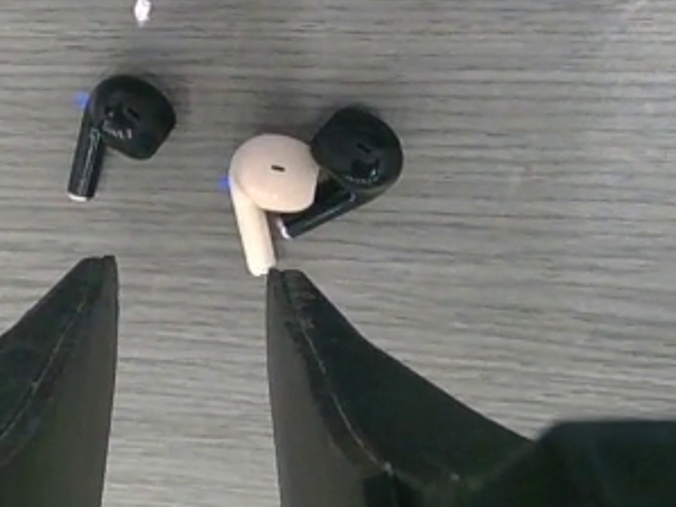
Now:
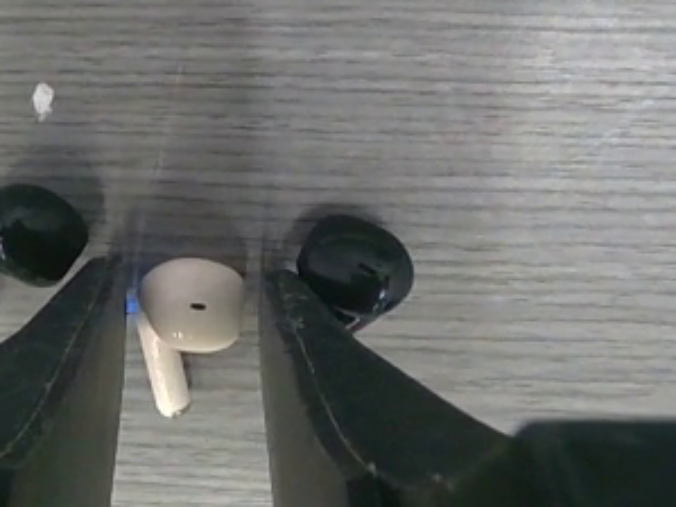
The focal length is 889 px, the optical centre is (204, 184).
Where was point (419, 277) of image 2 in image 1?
[449, 159]
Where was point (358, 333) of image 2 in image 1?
[399, 210]
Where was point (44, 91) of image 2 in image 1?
[143, 4]
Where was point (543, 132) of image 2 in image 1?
[551, 30]
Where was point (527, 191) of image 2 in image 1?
[540, 82]
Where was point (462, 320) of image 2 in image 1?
[488, 198]
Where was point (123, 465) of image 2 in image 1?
[203, 326]
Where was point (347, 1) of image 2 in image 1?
out of view
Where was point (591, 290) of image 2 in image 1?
[601, 172]
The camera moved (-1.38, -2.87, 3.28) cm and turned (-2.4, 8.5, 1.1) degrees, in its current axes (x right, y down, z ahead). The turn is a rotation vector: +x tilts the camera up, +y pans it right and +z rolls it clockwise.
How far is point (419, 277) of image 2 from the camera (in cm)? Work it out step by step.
Same point in image 1: (449, 159)
Lens distortion: small
Without the rotation = (449, 159) rotated by (2.4, -8.5, -1.1) degrees = (311, 120)
Disparity in y = 120 − 277 = -157 px
Pixels from centre = 120 − 184 = -64 px
Depth = (focal length × move down − pixels from centre × move ahead) / disparity = (889 × (-2.87) − (-64) × 3.28) / (-157) = (-2551.43 − (-209.92)) / (-157) = -2341.51 / (-157) = 14.9 cm
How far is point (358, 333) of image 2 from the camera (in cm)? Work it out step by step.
Same point in image 1: (399, 210)
Lens distortion: small
Without the rotation = (399, 210) rotated by (2.4, -8.5, -1.1) degrees = (264, 170)
Disparity in y = 170 − 333 = -163 px
Pixels from centre = 170 − 184 = -14 px
Depth = (focal length × move down − pixels from centre × move ahead) / disparity = (889 × (-2.87) − (-14) × 3.28) / (-163) = (-2551.43 − (-45.92)) / (-163) = -2505.51 / (-163) = 15.4 cm
